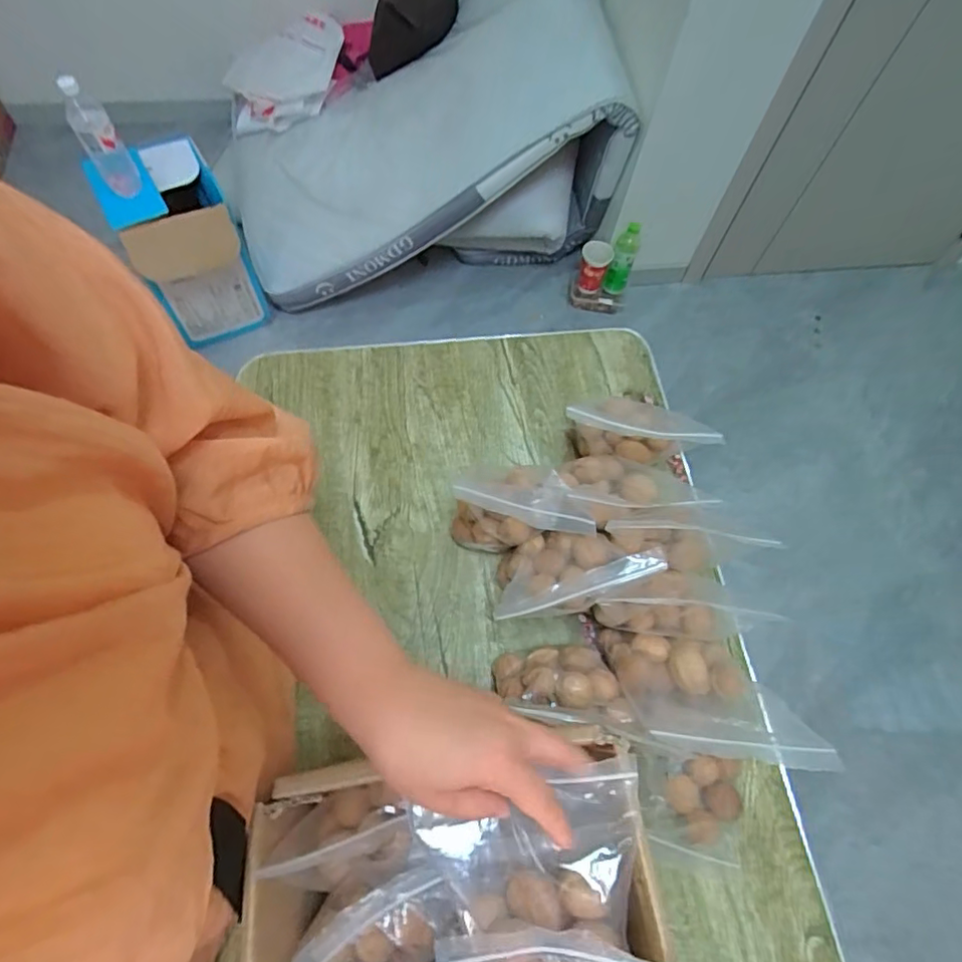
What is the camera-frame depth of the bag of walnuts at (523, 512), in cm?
57.8
